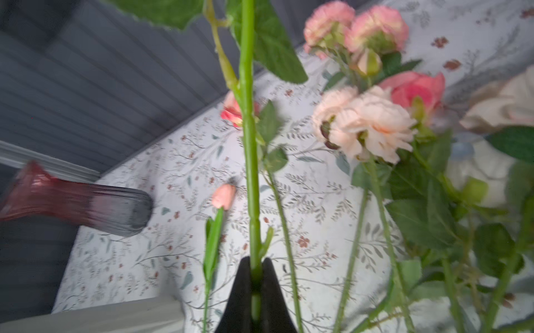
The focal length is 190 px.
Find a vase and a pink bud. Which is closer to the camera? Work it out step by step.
Vase: pixel (114, 209), depth ≈ 38.6 cm
Pink bud: pixel (223, 194), depth ≈ 31.4 cm
Compare the depths: 31.4 < 38.6
Closer to the camera: pink bud
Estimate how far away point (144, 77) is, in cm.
44.5
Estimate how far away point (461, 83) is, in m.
0.218
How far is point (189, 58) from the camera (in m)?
0.418
